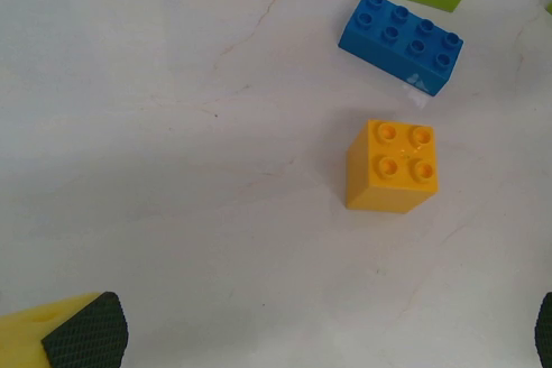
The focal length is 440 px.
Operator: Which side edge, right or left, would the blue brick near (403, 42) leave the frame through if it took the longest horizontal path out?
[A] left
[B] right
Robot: A
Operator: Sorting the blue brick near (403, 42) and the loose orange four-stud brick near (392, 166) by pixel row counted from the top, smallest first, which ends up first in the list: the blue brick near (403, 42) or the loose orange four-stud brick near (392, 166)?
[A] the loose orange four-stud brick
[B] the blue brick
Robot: B
